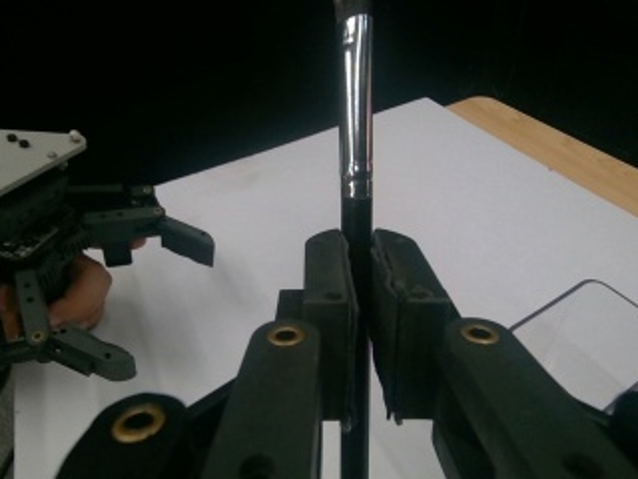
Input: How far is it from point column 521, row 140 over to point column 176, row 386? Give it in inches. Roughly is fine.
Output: About 18 inches.
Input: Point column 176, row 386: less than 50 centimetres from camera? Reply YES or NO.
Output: YES
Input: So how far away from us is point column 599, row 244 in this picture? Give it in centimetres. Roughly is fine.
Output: Around 36 centimetres.
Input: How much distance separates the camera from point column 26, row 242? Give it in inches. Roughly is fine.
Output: It's roughly 9 inches from the lens.
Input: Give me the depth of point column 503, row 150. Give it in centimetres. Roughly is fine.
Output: About 47 centimetres from the camera.
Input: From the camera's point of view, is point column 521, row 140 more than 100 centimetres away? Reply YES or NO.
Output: NO
